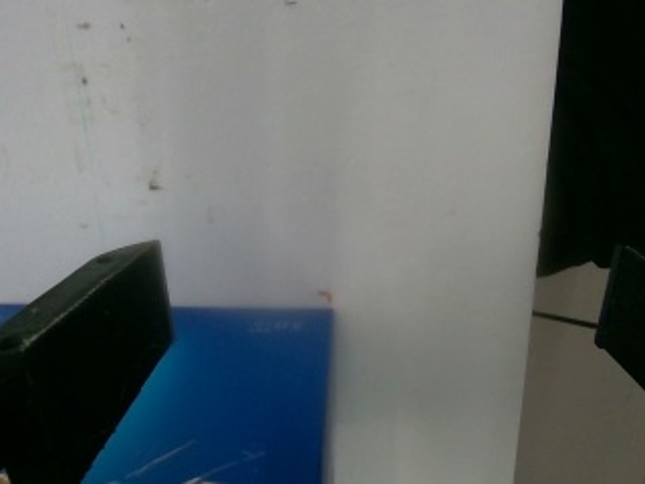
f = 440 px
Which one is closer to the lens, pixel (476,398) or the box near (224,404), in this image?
The box near (224,404).
